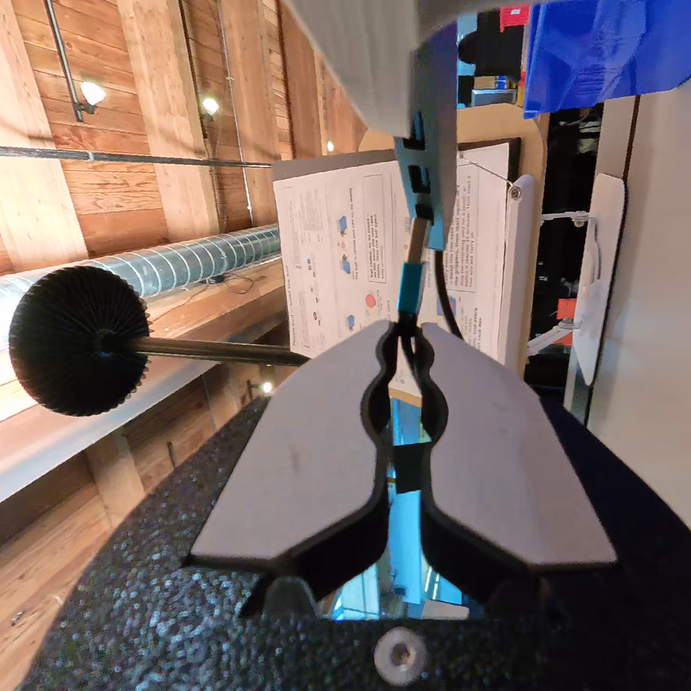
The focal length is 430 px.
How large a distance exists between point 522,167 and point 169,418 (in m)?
3.863

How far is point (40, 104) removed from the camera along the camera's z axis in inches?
94.26

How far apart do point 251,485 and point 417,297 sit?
0.237 feet

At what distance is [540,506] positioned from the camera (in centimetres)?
6.5

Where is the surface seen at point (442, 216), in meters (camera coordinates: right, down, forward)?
(0.028, -0.036, 0.118)

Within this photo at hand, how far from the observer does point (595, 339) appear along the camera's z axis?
44.5 cm

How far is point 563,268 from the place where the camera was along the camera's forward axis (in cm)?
159.2

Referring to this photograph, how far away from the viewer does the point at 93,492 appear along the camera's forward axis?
3.164 m

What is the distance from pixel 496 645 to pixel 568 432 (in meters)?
0.046

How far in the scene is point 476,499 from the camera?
68mm

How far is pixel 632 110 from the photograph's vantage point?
382 millimetres

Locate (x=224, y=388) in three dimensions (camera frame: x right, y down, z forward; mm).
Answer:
(-1077, 418, 4186)

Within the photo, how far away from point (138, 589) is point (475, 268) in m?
0.424

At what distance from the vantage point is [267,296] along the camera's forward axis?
158.19 inches

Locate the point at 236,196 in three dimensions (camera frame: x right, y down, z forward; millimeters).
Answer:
(-1030, -1474, 4560)

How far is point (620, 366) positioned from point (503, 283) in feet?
0.430

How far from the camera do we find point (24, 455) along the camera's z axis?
5.546 ft
